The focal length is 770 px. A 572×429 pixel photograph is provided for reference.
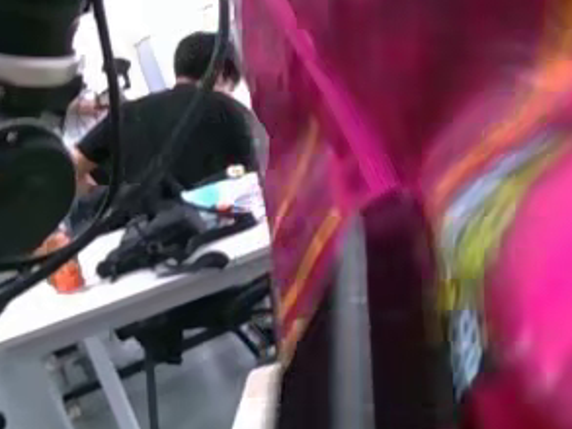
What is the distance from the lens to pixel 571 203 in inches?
2.95

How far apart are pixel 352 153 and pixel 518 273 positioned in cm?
4.7

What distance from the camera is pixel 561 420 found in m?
0.062

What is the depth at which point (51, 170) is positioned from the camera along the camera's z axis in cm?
36.5

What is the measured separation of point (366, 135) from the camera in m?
0.112

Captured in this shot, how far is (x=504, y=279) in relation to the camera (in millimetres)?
74

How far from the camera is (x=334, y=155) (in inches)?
4.75

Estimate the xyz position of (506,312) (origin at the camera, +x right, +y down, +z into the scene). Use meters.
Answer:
(0.021, 0.009, 0.071)

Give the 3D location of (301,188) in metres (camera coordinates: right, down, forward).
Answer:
(0.003, -0.005, 0.132)

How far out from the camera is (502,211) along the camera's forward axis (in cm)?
7.9

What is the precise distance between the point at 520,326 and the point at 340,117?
0.057 m

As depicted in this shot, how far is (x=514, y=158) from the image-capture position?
83 millimetres

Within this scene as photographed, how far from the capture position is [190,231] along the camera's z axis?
1.054 metres

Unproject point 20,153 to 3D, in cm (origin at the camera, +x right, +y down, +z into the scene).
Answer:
(-11.7, -2.8, 35.0)
